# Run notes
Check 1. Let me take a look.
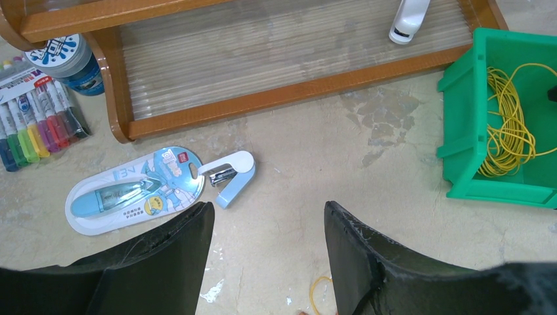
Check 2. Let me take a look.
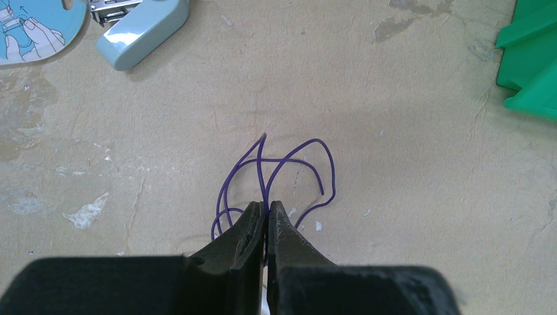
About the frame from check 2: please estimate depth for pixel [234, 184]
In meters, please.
around 0.195 m
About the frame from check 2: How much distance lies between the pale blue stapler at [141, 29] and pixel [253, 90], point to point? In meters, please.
around 0.076 m
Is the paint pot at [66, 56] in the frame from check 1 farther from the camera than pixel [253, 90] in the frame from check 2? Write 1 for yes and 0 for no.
1
